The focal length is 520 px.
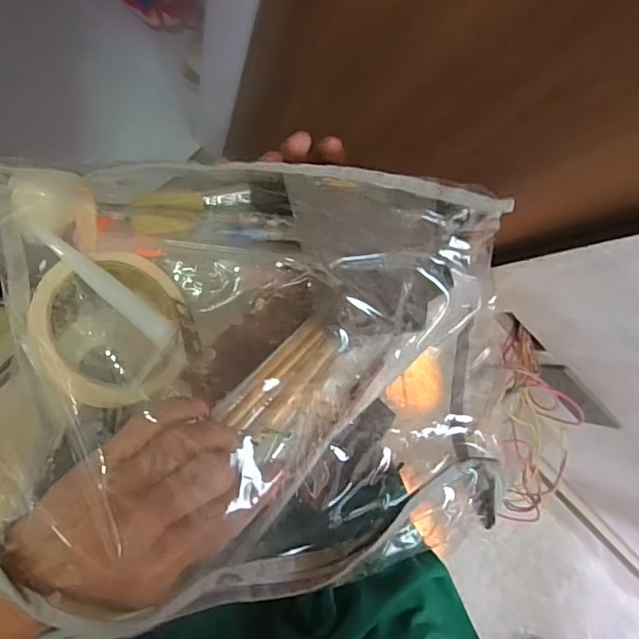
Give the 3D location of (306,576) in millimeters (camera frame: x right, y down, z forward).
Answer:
(-9, 145, 291)

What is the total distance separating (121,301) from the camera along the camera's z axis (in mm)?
303

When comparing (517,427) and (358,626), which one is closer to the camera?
(358,626)

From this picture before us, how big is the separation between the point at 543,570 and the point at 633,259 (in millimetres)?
893

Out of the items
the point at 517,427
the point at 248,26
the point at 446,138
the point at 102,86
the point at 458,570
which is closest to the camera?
the point at 446,138

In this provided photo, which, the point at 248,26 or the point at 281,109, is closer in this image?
the point at 248,26

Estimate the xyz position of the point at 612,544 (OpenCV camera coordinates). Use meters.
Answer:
(0.600, 0.474, 1.171)

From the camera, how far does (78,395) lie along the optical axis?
268 millimetres

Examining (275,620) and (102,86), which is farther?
(102,86)

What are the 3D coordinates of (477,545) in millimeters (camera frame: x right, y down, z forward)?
(322, 478, 1138)

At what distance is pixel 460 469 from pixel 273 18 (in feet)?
1.962

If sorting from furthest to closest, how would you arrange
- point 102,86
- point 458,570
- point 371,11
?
point 102,86, point 458,570, point 371,11

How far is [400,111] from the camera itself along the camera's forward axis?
637 mm

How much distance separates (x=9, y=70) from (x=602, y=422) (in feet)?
4.508

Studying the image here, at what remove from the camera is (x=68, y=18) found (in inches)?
45.86

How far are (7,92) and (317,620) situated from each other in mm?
1317

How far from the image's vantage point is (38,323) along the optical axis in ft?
0.906

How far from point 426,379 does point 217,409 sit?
623 mm

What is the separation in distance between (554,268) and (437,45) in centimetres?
27.0

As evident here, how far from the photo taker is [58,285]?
28.4 centimetres

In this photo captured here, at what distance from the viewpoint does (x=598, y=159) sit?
52.4 cm

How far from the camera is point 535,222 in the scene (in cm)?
62.3

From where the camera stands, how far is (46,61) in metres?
1.181
